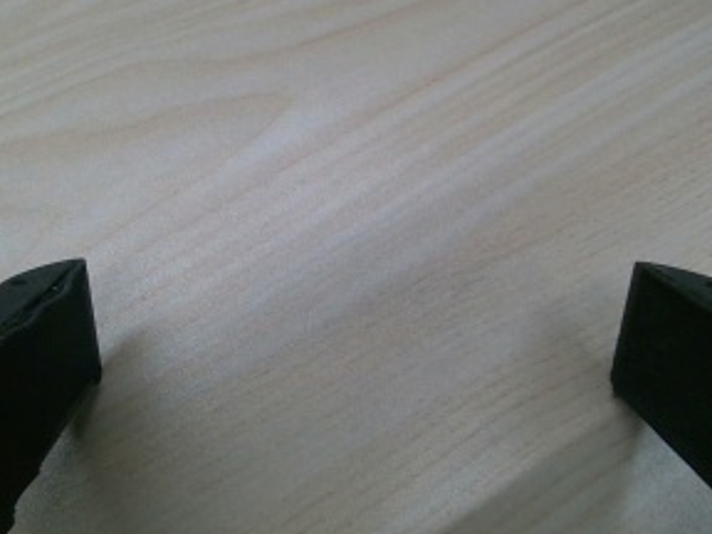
How far is the spot at (231,60) from where the picture was taken in centimetres?
Answer: ~12.7 cm
At what distance from the camera does the spot at (273,119) appear in centimetres?
Answer: ~12.0 cm
Compute the depth of the spot at (337,522) in camera coordinates. [centimetres]
Answer: ~8.8 cm
What's the depth to the spot at (334,149) in centimetres?
Answer: ~11.8 cm
Tell me how far into the scene the spot at (463,110) sits, measured from the camera. [centimetres]
Answer: ~12.5 cm
The spot at (184,11) — depth in centimetres?
Answer: ~13.3 cm
